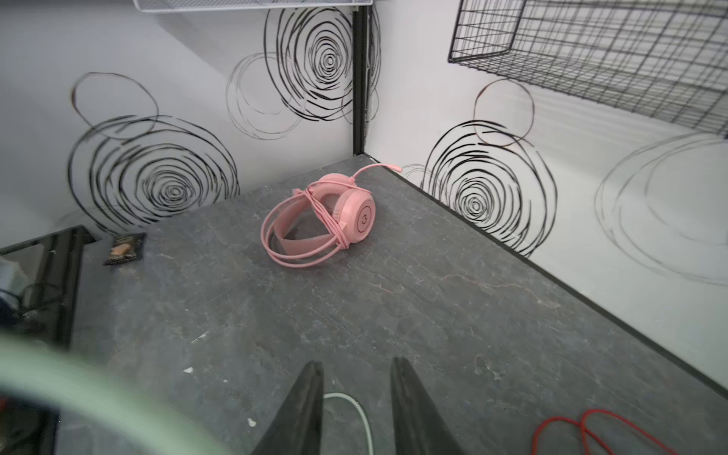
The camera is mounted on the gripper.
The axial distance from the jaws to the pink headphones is 0.360 m.
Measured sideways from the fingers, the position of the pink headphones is 0.005 m to the left.
